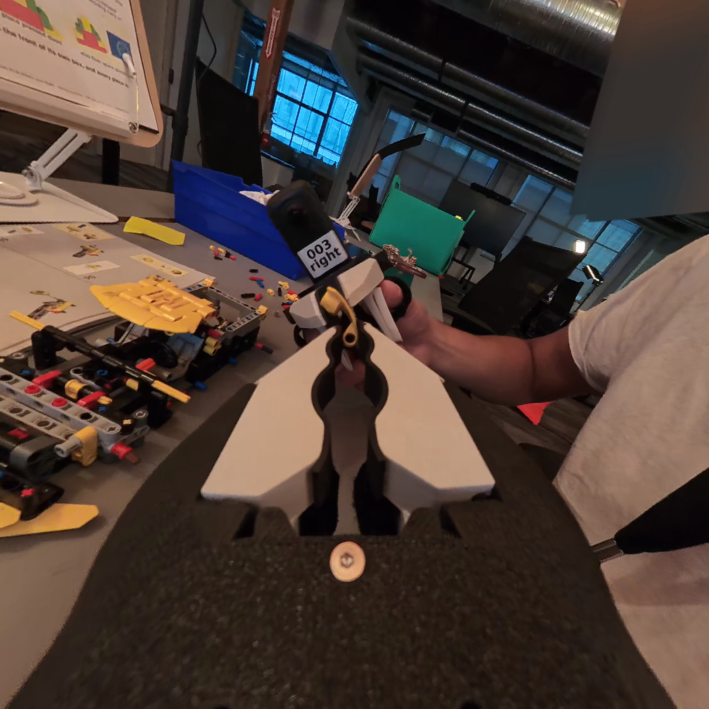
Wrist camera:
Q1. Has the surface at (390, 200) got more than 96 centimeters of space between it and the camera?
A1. Yep.

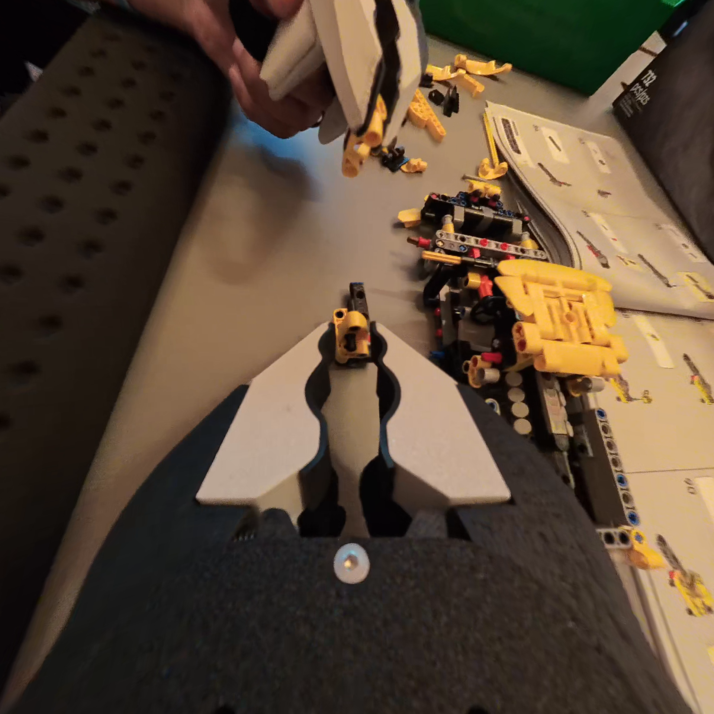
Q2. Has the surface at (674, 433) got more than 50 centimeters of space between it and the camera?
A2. Nope.

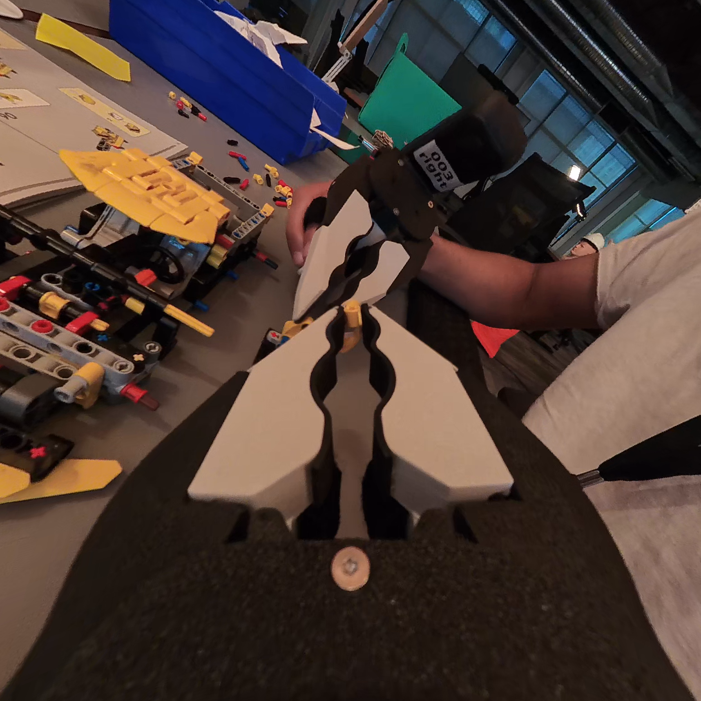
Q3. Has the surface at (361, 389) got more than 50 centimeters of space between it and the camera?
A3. Nope.

